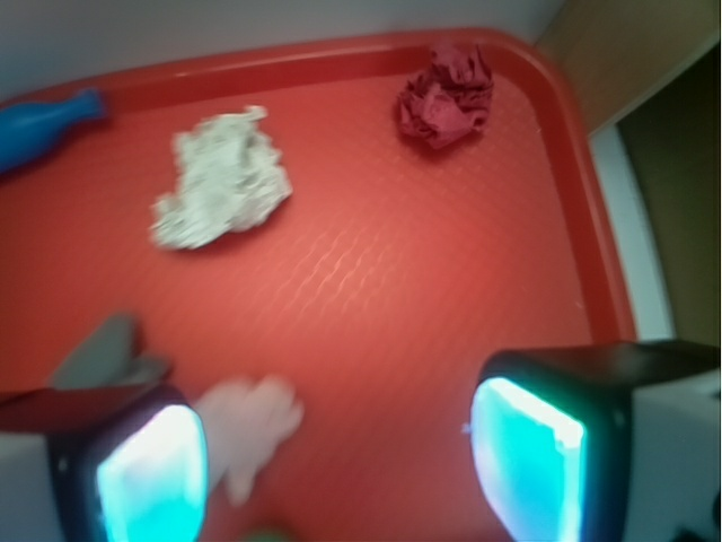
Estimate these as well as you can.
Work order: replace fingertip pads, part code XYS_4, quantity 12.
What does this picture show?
It shows a red tray holding crumpled paper and a few other small objects, with a gripper's two glowing fingertips at the bottom.
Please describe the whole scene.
A red tray with a raised rim fills most of the view, with a wooden surface visible past its top right corner. Crumpled pieces of white and dark red paper lie on it, along with a blue object at the left edge and blurry grey and pale pinkish objects lower down. Two gripper fingers with bright blue-green lit tips reach in from the bottom corners.
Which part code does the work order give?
The part code is XYS_4.
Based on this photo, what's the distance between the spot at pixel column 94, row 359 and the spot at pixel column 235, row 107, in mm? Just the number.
165
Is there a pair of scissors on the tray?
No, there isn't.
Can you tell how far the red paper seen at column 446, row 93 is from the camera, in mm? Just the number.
212
